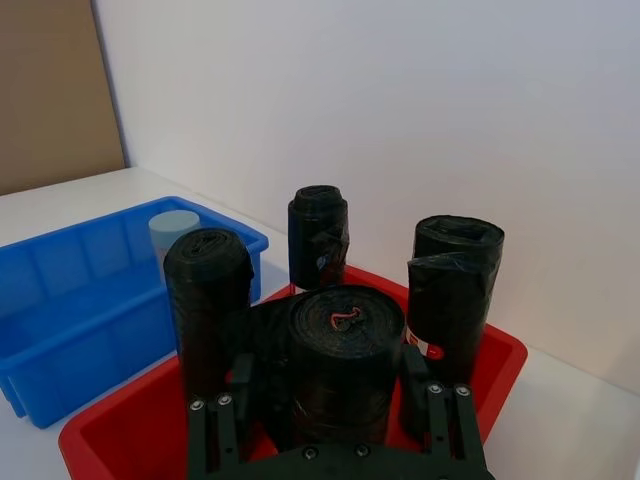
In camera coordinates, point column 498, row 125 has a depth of 32 cm.
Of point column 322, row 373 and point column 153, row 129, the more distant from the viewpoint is point column 153, row 129.
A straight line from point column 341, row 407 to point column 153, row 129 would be 68 cm long.
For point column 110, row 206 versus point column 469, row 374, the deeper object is point column 110, row 206.
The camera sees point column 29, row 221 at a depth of 58 cm.
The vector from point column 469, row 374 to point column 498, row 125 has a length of 20 cm.
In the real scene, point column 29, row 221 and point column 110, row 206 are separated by 11 cm, point to point.
